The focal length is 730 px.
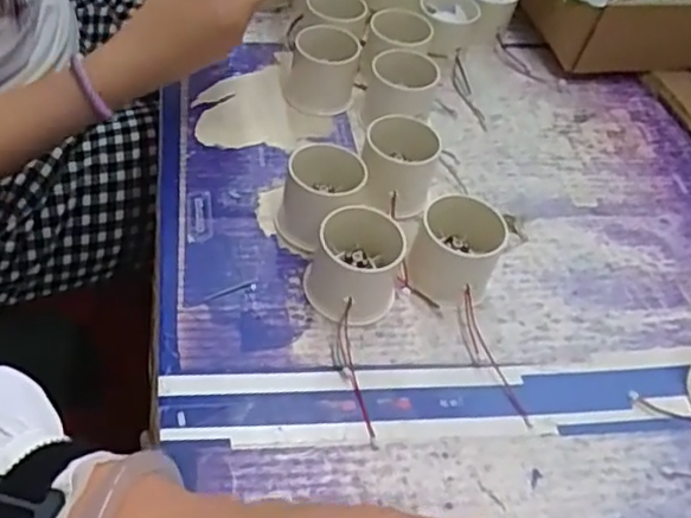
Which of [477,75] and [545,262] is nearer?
[545,262]

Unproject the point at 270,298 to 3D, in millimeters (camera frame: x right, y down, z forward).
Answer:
(-47, 24, 459)

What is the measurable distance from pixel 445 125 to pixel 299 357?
0.25 meters

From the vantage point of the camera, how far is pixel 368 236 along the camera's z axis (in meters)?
0.46

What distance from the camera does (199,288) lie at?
1.483 feet

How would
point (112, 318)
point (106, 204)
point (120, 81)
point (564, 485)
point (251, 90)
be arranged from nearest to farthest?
point (564, 485), point (120, 81), point (251, 90), point (106, 204), point (112, 318)

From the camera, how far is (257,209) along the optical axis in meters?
0.50

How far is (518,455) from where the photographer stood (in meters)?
0.42

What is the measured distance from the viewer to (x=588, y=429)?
0.44m

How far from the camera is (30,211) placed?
62.6 centimetres

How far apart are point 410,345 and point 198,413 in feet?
0.44

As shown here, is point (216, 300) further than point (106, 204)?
No

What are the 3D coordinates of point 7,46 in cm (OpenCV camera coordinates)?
(-28.4, -17.8, 57.4)

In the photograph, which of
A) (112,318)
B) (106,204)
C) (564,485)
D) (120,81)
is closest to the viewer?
(564,485)

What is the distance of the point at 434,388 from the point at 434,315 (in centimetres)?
5.0

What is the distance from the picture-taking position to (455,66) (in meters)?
0.64

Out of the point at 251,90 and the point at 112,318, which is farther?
the point at 112,318

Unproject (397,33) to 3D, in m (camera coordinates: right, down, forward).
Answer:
(0.042, -0.186, 0.602)

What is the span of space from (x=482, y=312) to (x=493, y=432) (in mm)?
80

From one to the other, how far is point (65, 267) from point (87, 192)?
7.5 centimetres

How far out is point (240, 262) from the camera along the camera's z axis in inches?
18.55

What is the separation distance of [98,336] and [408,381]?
1.942 feet

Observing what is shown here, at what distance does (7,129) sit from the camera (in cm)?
46.5
